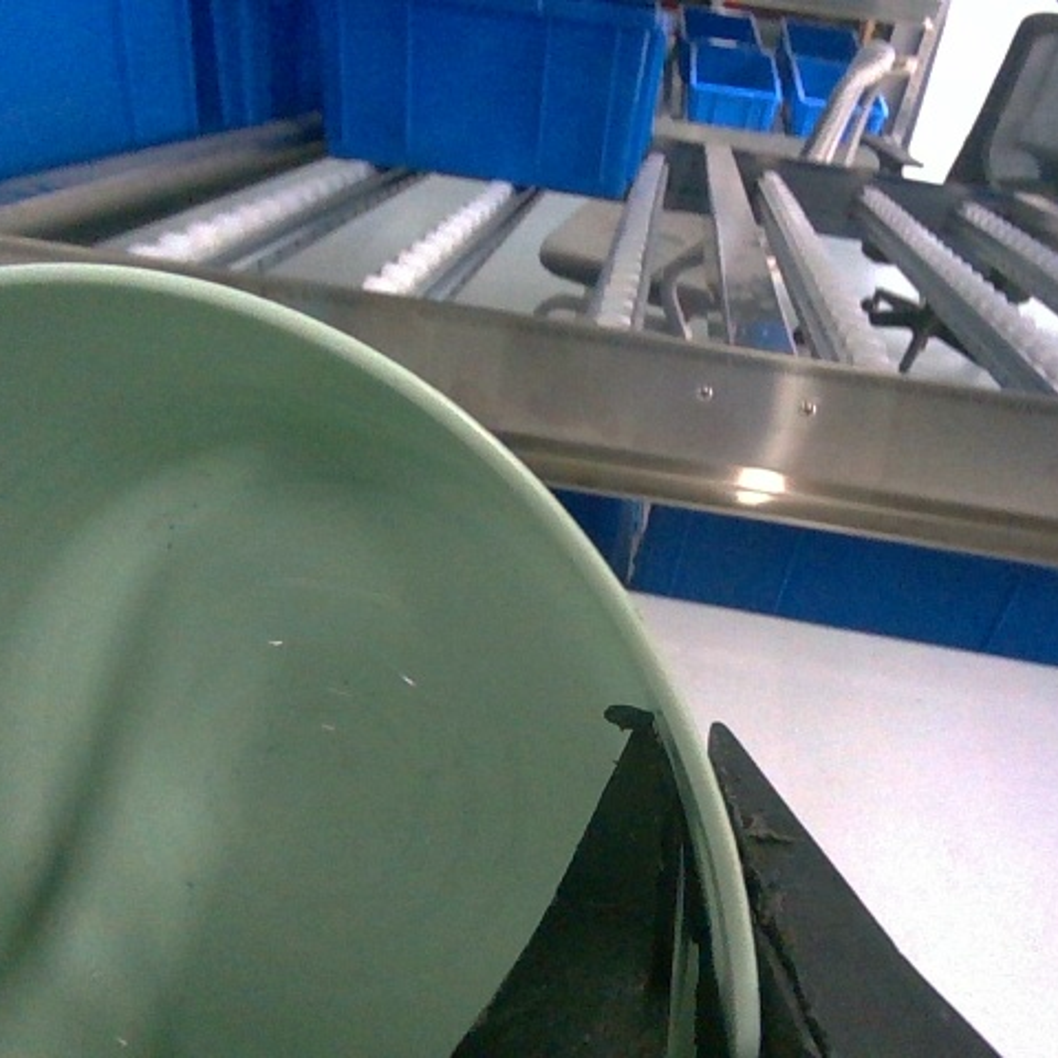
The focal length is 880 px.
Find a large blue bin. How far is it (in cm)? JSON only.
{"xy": [419, 76], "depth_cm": 88.9}
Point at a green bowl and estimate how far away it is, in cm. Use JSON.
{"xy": [254, 660], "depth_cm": 11.6}
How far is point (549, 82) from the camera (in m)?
0.89
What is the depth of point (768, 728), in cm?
52.3
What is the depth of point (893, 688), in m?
0.56
